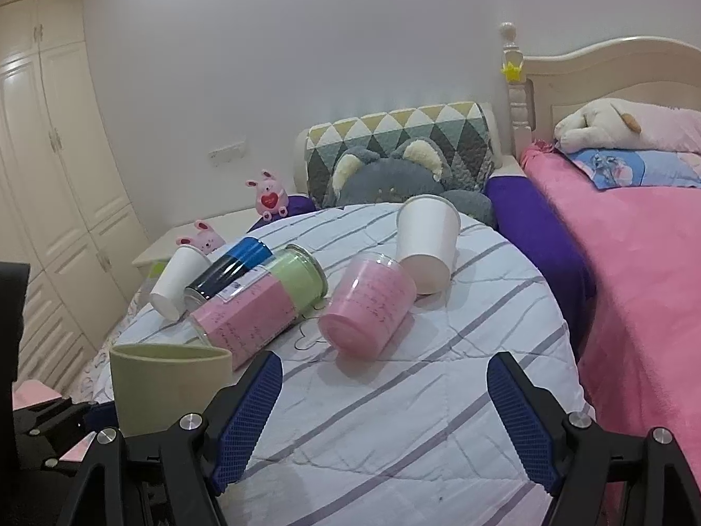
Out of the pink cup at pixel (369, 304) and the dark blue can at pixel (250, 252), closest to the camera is the pink cup.
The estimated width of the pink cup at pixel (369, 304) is 5.7 centimetres.
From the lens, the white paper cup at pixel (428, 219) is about 31.3 centimetres away.
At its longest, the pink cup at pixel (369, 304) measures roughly 8.4 centimetres.
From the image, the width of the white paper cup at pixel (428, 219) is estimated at 5.7 centimetres.
